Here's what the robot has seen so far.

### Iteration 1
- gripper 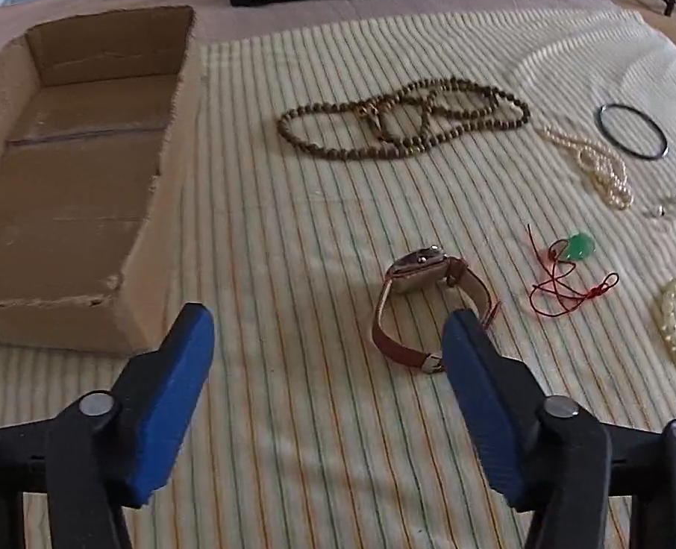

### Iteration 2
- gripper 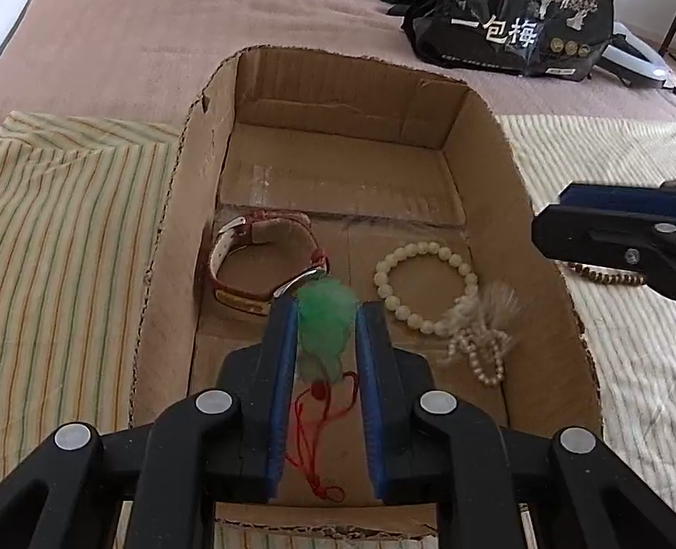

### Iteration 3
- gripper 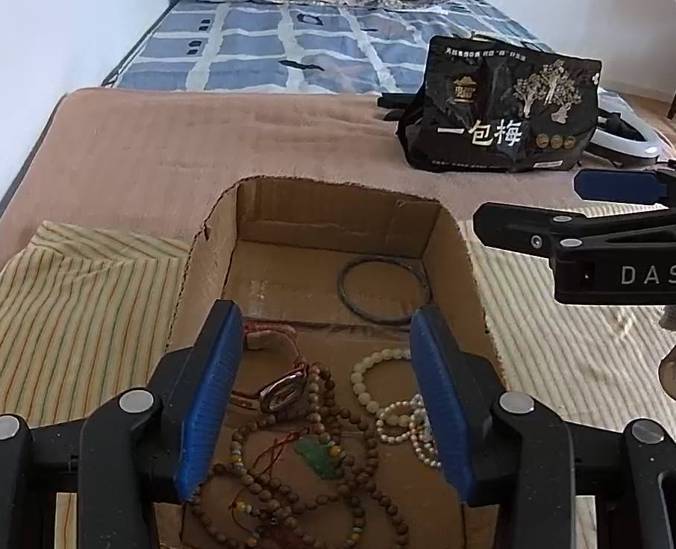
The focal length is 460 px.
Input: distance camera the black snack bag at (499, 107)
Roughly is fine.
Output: It's about 46 centimetres away.
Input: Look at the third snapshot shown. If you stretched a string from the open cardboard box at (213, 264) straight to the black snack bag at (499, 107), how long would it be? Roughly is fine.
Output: I get 35 centimetres.
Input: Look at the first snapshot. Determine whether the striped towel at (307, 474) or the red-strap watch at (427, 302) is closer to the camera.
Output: I'd say the striped towel.
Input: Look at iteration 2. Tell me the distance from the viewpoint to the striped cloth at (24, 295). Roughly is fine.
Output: I'd say 20 centimetres.
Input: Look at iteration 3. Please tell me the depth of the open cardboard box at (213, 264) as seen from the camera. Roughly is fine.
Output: About 31 centimetres from the camera.
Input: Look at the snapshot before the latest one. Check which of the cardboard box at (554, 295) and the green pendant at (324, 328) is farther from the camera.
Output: The cardboard box.
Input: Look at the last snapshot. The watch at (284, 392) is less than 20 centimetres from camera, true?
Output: No.
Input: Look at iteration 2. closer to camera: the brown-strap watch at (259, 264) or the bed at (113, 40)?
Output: the brown-strap watch
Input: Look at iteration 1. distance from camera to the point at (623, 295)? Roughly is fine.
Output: 23 centimetres.
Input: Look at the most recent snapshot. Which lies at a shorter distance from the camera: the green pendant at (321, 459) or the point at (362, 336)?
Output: The green pendant at (321, 459) is the nearer one.
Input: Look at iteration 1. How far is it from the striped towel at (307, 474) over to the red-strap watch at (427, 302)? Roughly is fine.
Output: Around 10 centimetres.
